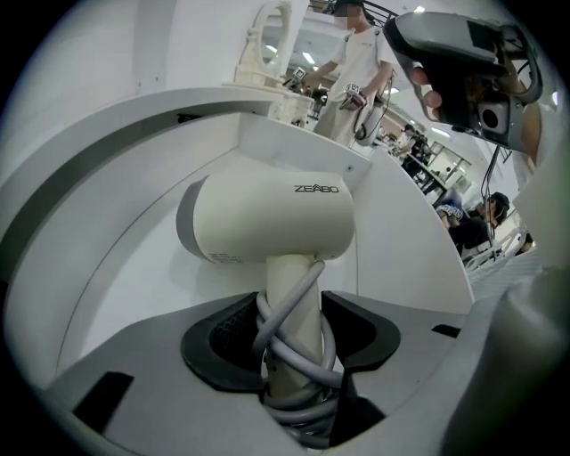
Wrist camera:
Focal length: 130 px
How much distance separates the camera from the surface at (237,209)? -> About 7.3 centimetres from the camera.
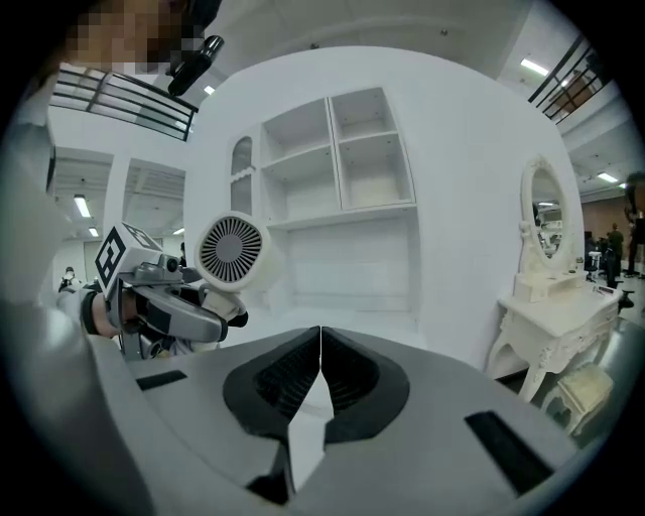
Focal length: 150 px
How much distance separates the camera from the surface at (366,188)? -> About 78.0 centimetres from the camera.
